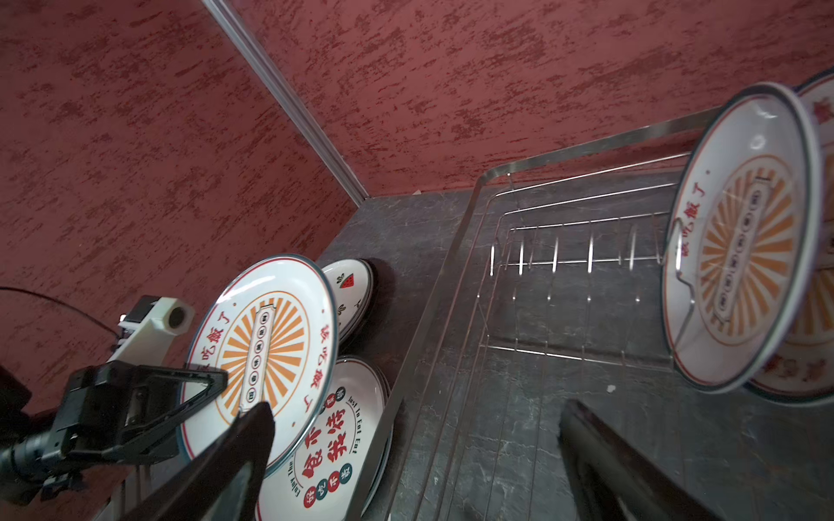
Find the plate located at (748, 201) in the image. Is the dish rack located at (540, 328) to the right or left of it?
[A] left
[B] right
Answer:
[A] left
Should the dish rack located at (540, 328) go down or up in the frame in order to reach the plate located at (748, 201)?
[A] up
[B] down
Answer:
[A] up
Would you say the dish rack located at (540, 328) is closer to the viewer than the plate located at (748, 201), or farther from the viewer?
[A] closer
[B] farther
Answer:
[B] farther
